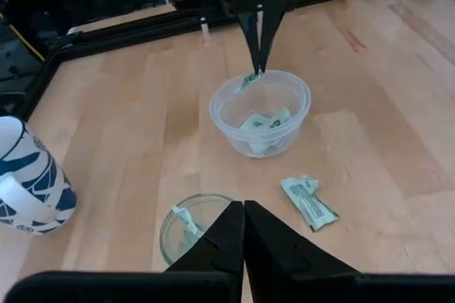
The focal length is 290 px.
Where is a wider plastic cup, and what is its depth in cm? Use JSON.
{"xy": [280, 93], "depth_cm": 33.5}
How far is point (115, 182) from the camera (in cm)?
33.8
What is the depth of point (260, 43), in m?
0.27
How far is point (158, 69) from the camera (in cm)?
49.0
